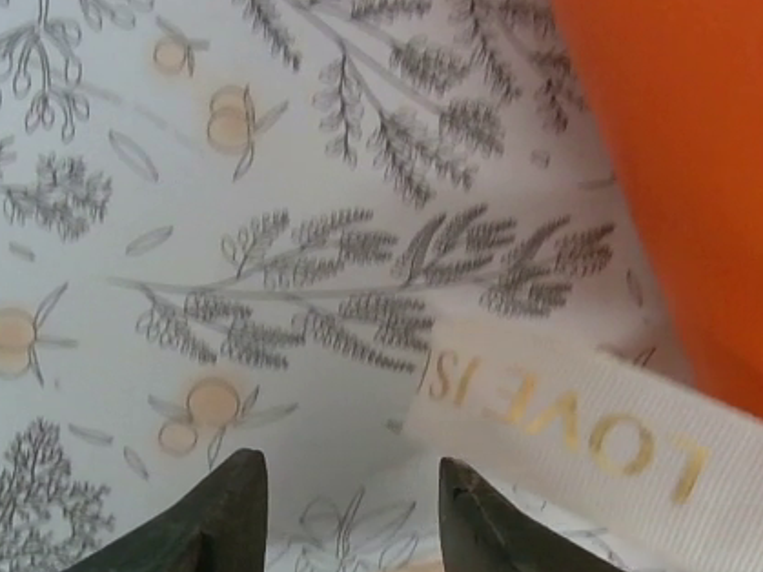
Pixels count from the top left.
Tell me the sideways distance I'd have to cover to line up with the gold lettering at (603, 427). [m] Positive means left. -0.042
What is the forward (approach-axis) distance from the jaw tips to the paper at (130, 212)? [m] 0.047
whats the distance gripper tips -> the printed ribbon at (685, 476)
[m] 0.065
Please say if the paper at (130, 212) is on the left or right of the tool. left
